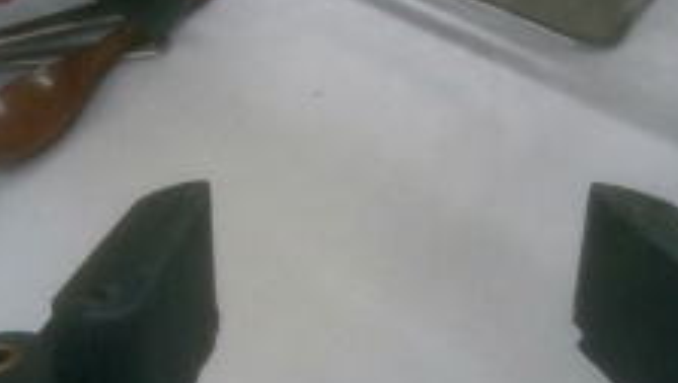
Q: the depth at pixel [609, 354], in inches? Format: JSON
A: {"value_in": 3.6}
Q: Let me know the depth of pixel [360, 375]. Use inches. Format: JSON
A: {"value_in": 8.2}
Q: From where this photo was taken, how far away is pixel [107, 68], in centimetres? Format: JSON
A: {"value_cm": 29.3}
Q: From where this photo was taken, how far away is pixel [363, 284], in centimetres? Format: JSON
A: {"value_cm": 22.2}
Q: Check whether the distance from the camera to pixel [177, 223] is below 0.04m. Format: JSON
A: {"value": false}
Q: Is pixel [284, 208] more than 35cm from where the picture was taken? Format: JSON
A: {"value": false}
